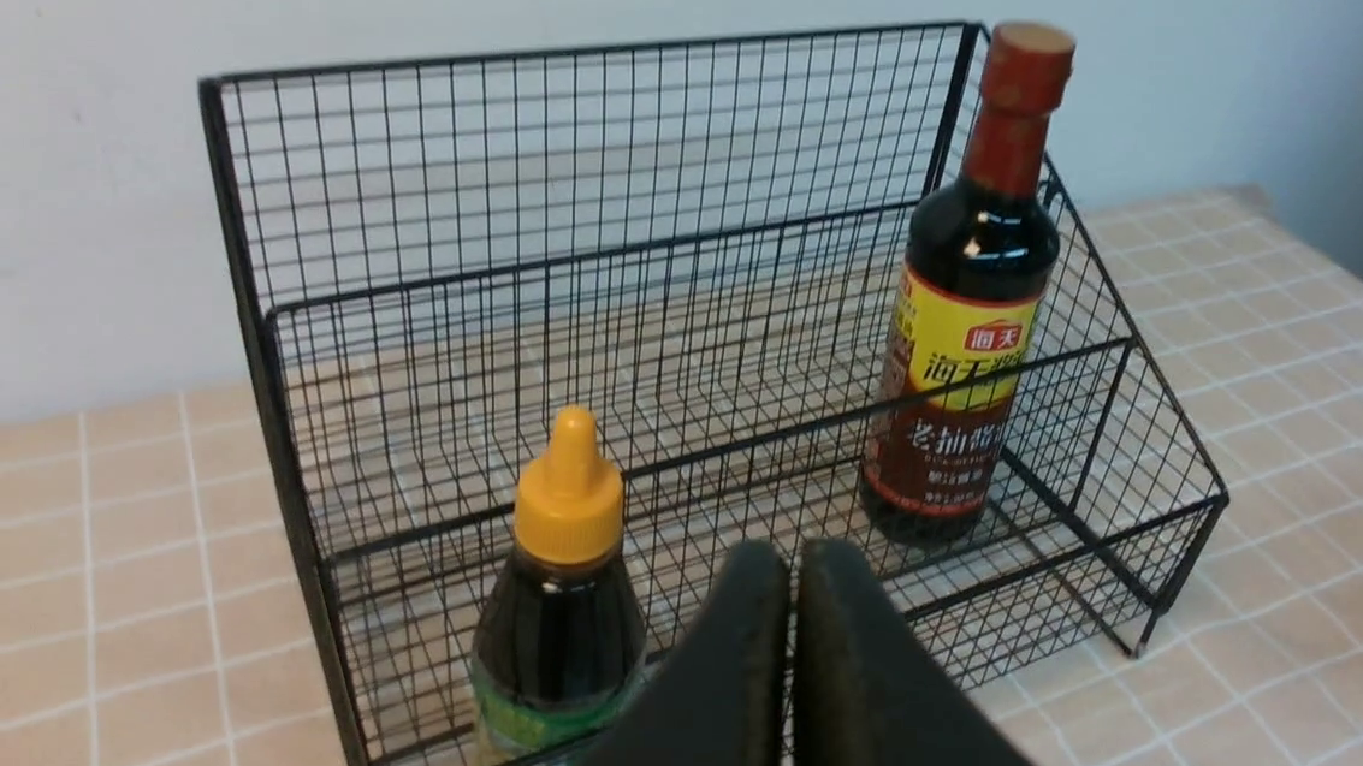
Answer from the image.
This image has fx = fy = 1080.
If someone said the tall bottle at <981, 254> is to the right of the orange-yellow cap at <569, 498> in this photo, would they be wrong?
a. no b. yes
a. no
Along the image's horizontal, which way should someone push the orange-yellow cap at <569, 498> to move it toward the tall bottle at <981, 254>, left or right?
a. left b. right
b. right
Suppose you tipped the photo onto its side so its top edge faced right. Which of the tall bottle at <981, 254> or the orange-yellow cap at <569, 498> would sit nearer the left edge?
a. the tall bottle b. the orange-yellow cap
b. the orange-yellow cap
